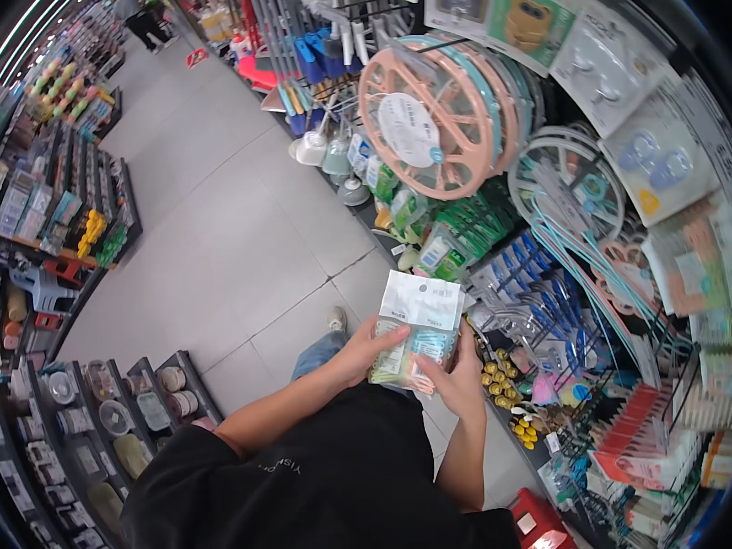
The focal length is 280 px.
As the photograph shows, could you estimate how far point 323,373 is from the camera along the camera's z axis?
14.44 inches

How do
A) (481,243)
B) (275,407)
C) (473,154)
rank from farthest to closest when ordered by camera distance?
(481,243)
(473,154)
(275,407)

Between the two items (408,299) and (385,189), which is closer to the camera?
(408,299)

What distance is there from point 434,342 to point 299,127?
1282 mm

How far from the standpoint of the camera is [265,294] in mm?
1669

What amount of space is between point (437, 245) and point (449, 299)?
1.618 ft

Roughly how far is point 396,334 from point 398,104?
428 millimetres

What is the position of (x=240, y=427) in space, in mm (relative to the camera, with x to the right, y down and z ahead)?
(-188, 231, 347)

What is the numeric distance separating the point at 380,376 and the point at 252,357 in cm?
136.2

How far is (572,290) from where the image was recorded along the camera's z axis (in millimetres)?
678

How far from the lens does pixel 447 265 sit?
833mm

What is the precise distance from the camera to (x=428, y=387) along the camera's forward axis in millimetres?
370

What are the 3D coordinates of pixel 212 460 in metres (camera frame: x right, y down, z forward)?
(-0.164, 0.201, 0.219)

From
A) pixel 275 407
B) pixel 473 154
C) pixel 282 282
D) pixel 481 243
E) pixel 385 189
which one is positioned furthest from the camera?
pixel 282 282

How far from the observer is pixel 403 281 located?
37.7cm

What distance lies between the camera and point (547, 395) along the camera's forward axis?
0.756 metres

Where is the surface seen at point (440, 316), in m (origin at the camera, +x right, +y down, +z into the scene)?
(0.096, 0.054, 0.349)

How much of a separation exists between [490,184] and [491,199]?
6.8 centimetres

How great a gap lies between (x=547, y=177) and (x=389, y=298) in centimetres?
26.0

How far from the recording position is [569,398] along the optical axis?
732 mm

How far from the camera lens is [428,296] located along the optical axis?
365 mm

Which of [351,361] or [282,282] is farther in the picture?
[282,282]
